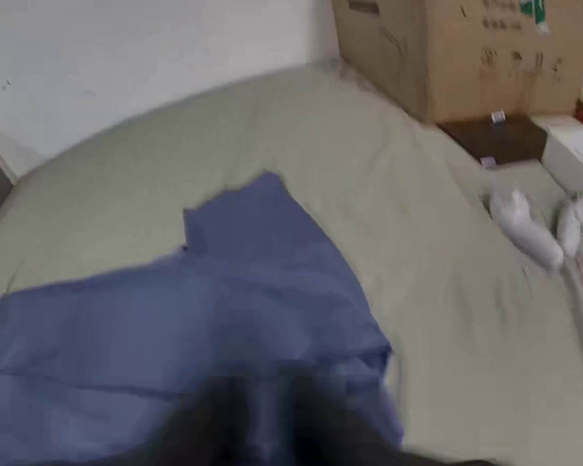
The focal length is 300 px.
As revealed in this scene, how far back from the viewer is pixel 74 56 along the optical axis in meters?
0.601

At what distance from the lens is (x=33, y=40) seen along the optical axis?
0.520m

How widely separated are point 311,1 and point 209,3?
0.892 ft

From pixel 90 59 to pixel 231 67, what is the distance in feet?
1.369

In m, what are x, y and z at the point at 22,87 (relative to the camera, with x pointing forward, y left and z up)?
(0.595, 0.829, 0.478)

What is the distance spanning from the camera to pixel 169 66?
701mm

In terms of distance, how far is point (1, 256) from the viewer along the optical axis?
0.489 m

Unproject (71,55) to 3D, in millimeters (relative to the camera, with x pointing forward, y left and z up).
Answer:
(597, 617, 527)

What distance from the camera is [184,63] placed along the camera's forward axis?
2.318 ft

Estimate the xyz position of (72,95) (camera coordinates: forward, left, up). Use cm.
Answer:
(67.4, 65.2, 43.1)

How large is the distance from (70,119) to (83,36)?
27.0 cm

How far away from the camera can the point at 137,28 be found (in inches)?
24.01

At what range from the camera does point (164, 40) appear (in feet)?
2.140

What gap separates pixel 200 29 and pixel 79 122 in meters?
0.472

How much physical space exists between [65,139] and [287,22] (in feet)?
2.559

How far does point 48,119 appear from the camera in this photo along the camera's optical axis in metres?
0.694

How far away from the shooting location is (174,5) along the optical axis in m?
0.594
